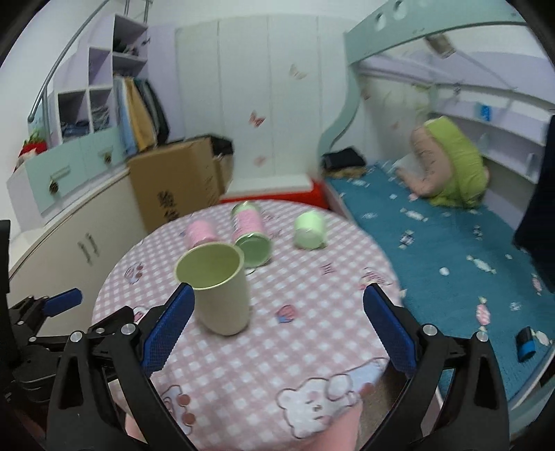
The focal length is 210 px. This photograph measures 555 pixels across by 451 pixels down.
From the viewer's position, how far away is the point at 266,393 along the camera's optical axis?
179 mm

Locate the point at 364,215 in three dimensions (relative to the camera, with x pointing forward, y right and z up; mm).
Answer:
(1042, 445, 57)

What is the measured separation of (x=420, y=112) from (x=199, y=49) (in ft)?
6.502

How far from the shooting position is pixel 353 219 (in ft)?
3.449

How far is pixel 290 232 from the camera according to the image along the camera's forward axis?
45.1 centimetres

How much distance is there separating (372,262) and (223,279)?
0.248 metres

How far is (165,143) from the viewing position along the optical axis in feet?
4.699

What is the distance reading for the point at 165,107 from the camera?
1323 millimetres

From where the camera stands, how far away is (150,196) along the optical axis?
106.7 cm

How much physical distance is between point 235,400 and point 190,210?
1.091 m

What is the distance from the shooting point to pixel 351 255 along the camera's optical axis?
0.368 meters

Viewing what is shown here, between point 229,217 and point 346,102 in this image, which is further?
point 346,102

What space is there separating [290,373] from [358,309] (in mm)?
128

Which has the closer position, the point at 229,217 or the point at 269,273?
the point at 269,273

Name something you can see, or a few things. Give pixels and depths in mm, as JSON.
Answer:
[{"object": "worktop", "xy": [312, 329], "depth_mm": 250}]

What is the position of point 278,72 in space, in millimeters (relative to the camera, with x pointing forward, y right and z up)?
(1330, 5, 1172)

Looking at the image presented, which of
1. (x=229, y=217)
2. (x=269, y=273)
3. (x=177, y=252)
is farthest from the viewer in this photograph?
(x=229, y=217)

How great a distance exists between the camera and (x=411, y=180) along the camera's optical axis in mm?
1261
